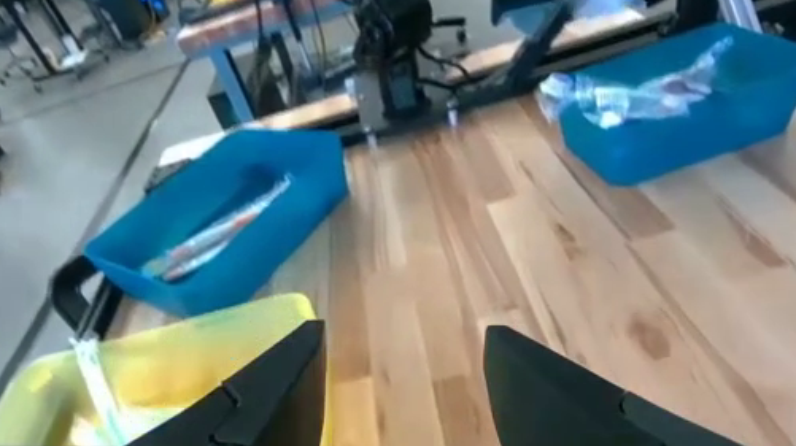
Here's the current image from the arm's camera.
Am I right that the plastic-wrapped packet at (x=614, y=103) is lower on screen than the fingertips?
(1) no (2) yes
(1)
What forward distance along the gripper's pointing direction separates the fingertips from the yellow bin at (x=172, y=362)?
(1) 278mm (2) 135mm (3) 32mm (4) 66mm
(1)
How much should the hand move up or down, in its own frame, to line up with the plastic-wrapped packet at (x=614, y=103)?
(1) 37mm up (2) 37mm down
(1)
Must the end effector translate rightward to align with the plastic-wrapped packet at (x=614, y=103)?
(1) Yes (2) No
(1)
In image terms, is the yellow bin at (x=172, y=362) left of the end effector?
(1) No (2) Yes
(2)
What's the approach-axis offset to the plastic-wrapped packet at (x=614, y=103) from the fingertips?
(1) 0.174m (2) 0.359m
(2)
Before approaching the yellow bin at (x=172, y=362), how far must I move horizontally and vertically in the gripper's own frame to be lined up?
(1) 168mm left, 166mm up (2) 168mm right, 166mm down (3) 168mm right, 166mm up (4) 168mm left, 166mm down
(4)
